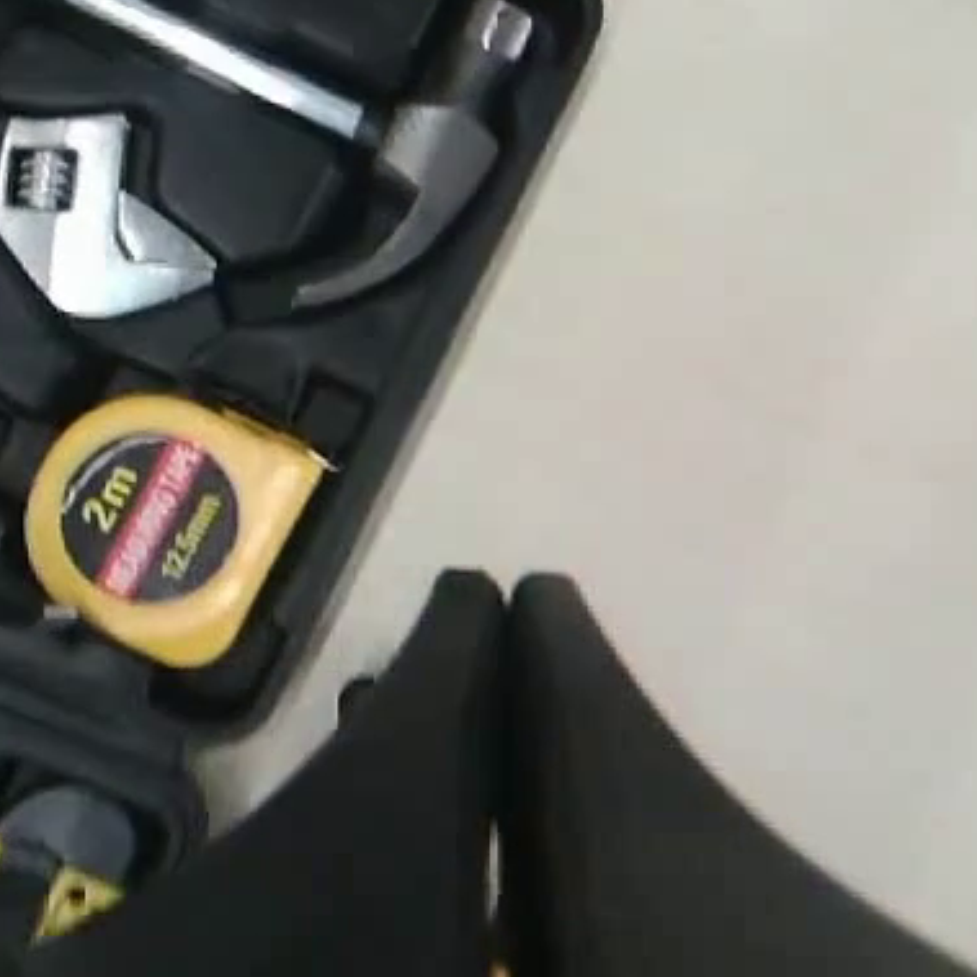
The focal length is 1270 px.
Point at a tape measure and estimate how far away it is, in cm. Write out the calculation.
Position in the image: (143, 524)
Opposite edges: (45, 460), (268, 571)
Span in the image = sqrt((268 - 45)**2 + (571 - 460)**2) = 249 px
Physical span ~ 5.5 cm
Distance from the camera = focal length * physical span / span in the image = 1270 * 5.5 / 249 = 28.1 cm
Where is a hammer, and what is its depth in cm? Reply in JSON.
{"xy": [403, 140], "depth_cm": 30.5}
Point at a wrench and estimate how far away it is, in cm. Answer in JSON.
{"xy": [76, 217], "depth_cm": 29.2}
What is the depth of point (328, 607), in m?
0.32
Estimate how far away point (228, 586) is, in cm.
28.3
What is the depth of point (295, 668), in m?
0.31
